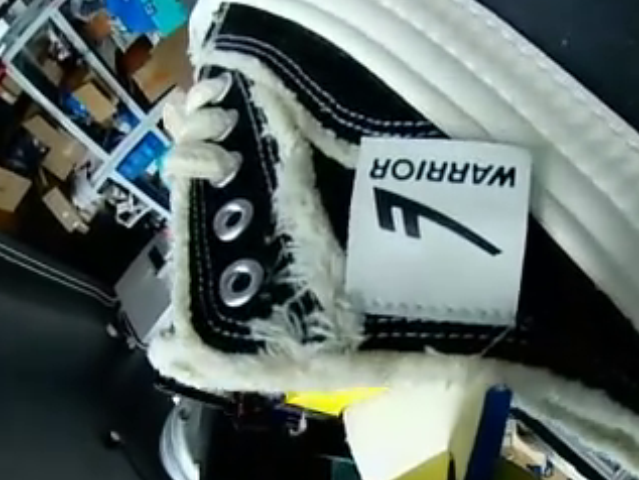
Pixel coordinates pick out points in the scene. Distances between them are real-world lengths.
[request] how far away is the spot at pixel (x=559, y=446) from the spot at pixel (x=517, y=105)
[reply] ~134.3 centimeters
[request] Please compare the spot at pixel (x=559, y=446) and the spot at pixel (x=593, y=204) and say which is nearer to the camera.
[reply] the spot at pixel (x=593, y=204)
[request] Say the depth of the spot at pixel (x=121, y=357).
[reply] ~365.6 centimeters
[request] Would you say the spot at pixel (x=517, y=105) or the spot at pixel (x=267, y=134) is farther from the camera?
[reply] the spot at pixel (x=267, y=134)
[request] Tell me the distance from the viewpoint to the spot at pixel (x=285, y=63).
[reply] ~11.3 centimeters
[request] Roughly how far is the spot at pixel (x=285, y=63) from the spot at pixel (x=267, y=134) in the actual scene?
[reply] ~2.1 centimeters
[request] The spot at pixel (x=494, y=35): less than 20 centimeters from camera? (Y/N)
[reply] Y
